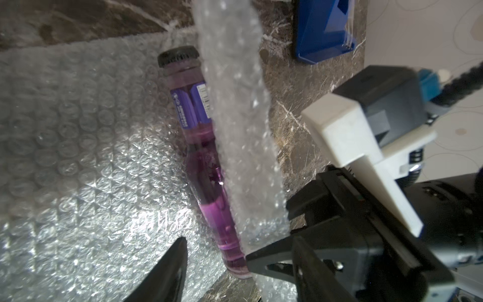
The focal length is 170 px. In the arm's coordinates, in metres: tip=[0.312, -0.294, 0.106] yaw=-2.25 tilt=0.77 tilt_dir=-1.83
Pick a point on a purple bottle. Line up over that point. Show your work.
Purple bottle: pixel (201, 157)
Where the gripper would land: (175, 192)
Error right in the picture ≈ 0.007 m
Error up in the picture ≈ 0.039 m
Picture right, in the arm's axes = (cos(yaw), sin(yaw)) = (cos(-2.25), sin(-2.25)) = (-0.628, -0.778)
Picture up, in the arm's axes = (-sin(yaw), cos(yaw)) = (0.778, -0.628)
Move = error right × picture right + error up × picture up = 0.007 × (-0.628, -0.778) + 0.039 × (0.778, -0.628) = (0.026, -0.030) m
Target = tip + move = (0.312, -0.294) + (0.026, -0.030) = (0.338, -0.324) m
Distance to move = √(0.026² + (-0.030)²) = 0.040 m
Lined up before moving (within 0.02 m)? 0.040 ≥ 0.02, so no
